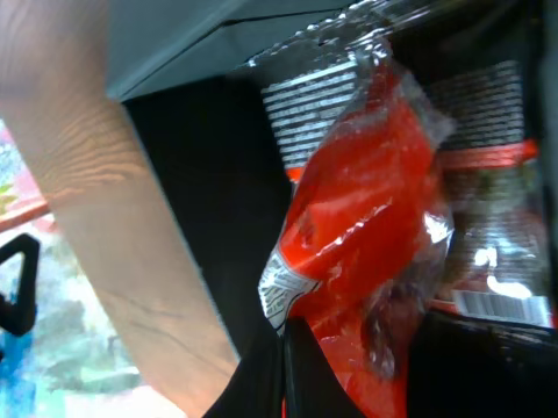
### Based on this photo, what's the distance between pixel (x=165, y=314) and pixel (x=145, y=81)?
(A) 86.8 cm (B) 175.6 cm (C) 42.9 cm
C

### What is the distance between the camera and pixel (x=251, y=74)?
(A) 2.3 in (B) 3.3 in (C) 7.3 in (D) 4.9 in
C

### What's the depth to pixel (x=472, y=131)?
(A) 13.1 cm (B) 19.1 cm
A

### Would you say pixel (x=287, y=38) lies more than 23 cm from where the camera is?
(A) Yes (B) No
B

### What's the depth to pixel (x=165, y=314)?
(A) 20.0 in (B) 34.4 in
A

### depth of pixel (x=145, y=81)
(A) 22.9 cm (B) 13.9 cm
B

